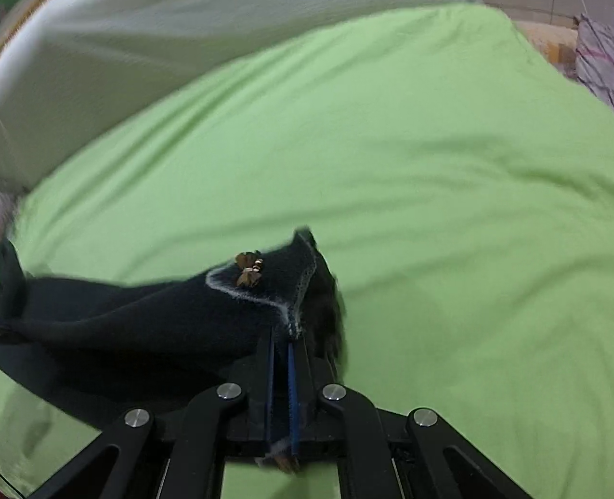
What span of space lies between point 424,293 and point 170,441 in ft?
0.56

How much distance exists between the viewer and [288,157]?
30.2 cm

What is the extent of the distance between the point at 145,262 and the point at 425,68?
0.42 meters

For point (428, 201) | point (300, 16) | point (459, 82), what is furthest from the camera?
point (300, 16)

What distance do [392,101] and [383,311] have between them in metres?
0.24

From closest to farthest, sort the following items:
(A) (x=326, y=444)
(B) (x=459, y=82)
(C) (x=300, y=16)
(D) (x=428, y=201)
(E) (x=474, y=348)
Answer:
(A) (x=326, y=444), (E) (x=474, y=348), (D) (x=428, y=201), (B) (x=459, y=82), (C) (x=300, y=16)

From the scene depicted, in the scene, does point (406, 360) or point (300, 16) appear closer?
point (406, 360)

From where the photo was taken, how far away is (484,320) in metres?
0.16

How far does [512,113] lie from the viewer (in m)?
0.24

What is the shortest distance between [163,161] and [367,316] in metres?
0.36

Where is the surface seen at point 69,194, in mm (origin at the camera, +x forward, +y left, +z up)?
(443, 467, 115)

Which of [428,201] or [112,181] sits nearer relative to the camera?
[428,201]

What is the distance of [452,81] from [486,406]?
344 millimetres

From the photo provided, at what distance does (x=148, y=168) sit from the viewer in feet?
1.28

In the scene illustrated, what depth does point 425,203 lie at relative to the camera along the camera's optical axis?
22.1 cm

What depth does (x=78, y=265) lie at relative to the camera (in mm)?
339

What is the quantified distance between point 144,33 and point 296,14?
25.7cm

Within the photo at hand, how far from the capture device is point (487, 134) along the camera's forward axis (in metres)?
0.24

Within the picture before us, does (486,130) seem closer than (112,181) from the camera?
Yes

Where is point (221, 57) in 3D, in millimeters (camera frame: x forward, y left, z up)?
(414, 137, 329)

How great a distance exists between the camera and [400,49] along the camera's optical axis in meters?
0.35

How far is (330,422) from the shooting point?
0.07 meters

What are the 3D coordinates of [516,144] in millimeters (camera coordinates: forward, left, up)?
(219, -204, 101)
